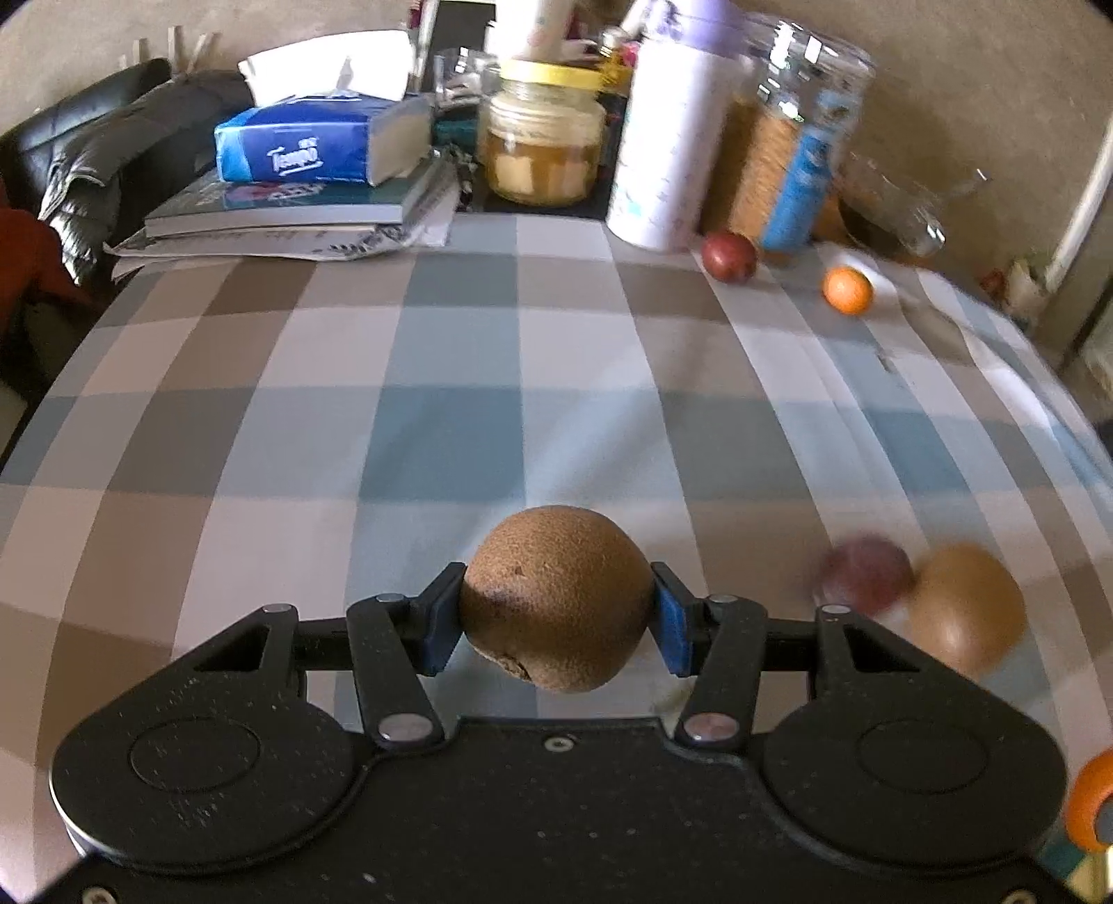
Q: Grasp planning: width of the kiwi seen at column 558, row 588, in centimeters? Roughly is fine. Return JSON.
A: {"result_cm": 5}
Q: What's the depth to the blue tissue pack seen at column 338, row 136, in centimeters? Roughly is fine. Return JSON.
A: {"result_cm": 30}
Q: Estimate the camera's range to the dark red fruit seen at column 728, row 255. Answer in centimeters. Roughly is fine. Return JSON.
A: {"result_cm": 31}
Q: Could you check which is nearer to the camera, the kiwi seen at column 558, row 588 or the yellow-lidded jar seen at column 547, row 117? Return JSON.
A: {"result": "kiwi"}
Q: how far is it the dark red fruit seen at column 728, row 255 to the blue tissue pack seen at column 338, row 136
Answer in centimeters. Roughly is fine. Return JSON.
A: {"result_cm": 29}
